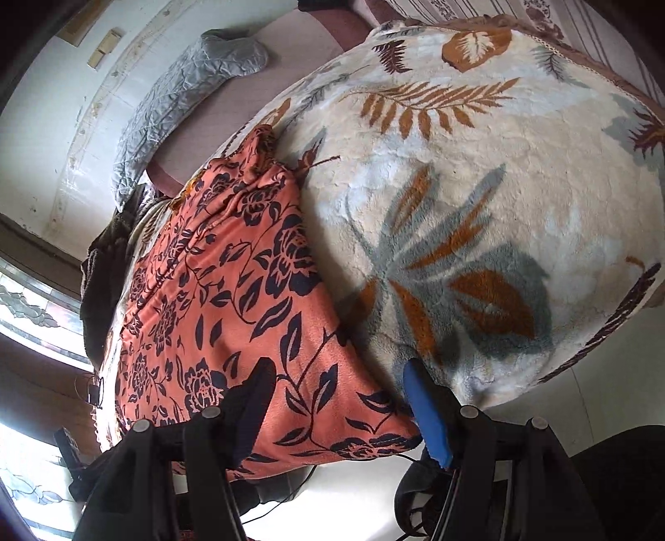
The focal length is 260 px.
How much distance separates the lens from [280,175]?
233mm

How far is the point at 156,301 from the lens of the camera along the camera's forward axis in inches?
11.66

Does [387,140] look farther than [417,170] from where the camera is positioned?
Yes

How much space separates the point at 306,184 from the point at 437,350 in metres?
0.18

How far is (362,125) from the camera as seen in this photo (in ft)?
0.65

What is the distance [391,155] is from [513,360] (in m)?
0.16

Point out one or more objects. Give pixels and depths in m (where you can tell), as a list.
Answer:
- blanket (477,207): 0.120 m
- grey quilted pillow (179,96)

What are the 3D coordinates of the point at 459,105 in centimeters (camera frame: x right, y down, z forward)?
(10.1, -15.6, 15.1)

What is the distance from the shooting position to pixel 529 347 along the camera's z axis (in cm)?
10.5

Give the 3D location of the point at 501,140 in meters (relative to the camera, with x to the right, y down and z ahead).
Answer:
(0.107, -0.100, 0.118)

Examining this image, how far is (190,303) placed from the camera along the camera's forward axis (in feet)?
0.80

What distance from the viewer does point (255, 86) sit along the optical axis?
0.47m

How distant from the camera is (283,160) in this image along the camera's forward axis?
0.28 m

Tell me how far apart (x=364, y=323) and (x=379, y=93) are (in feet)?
0.79

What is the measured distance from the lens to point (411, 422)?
14.0 cm

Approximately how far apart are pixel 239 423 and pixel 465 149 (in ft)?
0.63

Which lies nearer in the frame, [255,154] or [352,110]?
[352,110]

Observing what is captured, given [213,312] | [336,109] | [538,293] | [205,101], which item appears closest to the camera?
[538,293]
